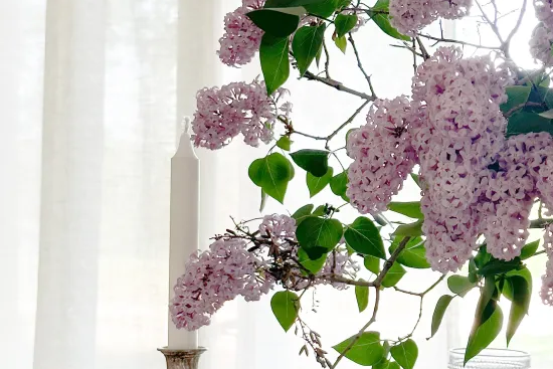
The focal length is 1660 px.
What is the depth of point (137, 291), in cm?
272.8
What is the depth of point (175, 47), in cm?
269.3
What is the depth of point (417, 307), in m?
2.727
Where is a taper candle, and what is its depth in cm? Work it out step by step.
Location: (182, 226)
Endpoints: (178, 350), (186, 119)
Size in the image = sqrt((186 - 178)**2 + (350 - 119)**2) = 231 px
Physical size ~ 19.2 cm
Depth = focal length * physical size / size in the image = 1660 * 19.2 / 231 = 138.0 cm
